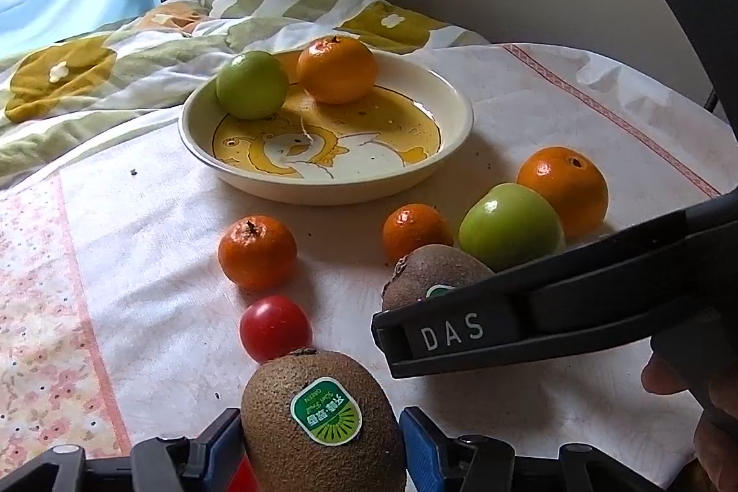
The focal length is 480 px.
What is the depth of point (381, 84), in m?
0.367
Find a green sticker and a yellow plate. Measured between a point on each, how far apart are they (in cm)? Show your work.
Green sticker: pixel (325, 411), depth: about 13.1 cm
Yellow plate: pixel (375, 146), depth: about 31.9 cm
Offset in the image plane: about 14.6 cm
Depth offset = 31.9 - 13.1 = 18.8 cm
Straight-line distance = sqrt(offset in the image plane^2 + depth offset^2) = sqrt(14.6^2 + 18.8^2) = 23.8 cm
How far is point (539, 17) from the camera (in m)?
0.856
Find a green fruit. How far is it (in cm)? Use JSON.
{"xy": [253, 82], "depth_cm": 31.5}
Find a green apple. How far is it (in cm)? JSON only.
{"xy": [511, 227], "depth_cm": 21.6}
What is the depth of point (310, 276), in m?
0.257
